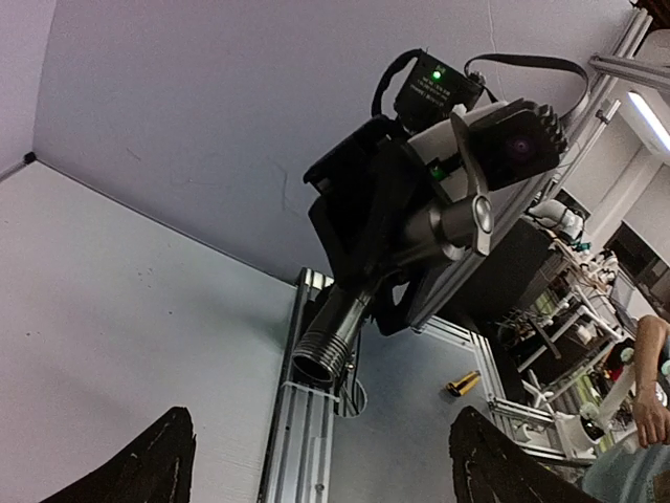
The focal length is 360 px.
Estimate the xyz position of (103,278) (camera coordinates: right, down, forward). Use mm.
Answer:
(-389, 57, 538)

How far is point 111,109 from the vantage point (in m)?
0.61

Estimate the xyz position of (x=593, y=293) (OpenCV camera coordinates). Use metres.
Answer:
(1.800, 0.325, 1.926)

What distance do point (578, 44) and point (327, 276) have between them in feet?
2.38

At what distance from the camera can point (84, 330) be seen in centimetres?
44.8

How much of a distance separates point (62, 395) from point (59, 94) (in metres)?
0.63

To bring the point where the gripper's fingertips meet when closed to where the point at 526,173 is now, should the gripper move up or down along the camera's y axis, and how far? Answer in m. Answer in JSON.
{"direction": "up", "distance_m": 0.087}

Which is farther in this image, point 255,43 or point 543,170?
point 255,43

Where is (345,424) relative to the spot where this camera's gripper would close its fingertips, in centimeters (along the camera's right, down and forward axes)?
(3.3, 24.8, 45.2)

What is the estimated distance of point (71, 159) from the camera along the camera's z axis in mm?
665

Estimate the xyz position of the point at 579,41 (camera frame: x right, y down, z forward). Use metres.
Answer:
(0.472, -0.380, 0.471)

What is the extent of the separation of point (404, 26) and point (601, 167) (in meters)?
5.29

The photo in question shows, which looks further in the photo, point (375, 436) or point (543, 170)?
point (375, 436)

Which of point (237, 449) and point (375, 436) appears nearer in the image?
point (237, 449)

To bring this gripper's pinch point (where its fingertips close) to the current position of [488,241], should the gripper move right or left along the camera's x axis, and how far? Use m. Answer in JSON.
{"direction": "right", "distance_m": 0.064}

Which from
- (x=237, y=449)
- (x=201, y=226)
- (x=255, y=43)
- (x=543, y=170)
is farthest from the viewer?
(x=201, y=226)

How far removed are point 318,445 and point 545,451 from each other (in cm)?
61.6

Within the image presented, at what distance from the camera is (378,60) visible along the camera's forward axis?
1.790ft

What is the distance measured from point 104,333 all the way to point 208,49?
0.51 meters

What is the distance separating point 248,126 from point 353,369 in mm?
494

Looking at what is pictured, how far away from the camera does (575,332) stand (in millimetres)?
2031

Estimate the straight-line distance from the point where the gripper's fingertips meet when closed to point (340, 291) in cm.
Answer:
6.4

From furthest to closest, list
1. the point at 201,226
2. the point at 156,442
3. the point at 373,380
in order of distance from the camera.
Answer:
the point at 201,226 → the point at 373,380 → the point at 156,442

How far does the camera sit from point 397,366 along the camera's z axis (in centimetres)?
71.4

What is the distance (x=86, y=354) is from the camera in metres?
0.42

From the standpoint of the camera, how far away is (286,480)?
1.377 feet

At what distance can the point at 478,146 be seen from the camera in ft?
0.52
